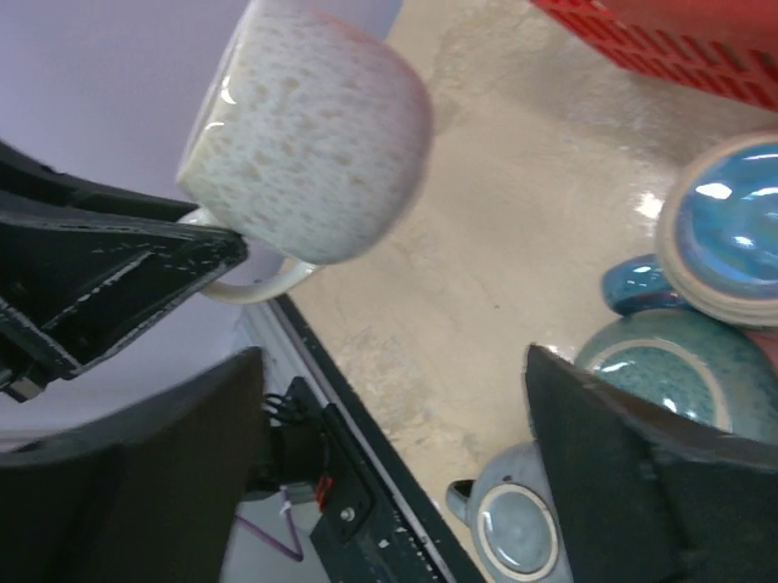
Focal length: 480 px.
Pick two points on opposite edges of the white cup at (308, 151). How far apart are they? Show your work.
Physical size ≈ 12.6 cm
Opposite edges: (247, 303), (359, 30)
Size in pixels = √((359 − 247)² + (303 − 30)²) = 295 px
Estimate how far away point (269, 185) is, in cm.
16.2
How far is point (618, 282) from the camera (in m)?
0.247
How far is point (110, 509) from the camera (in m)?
0.069
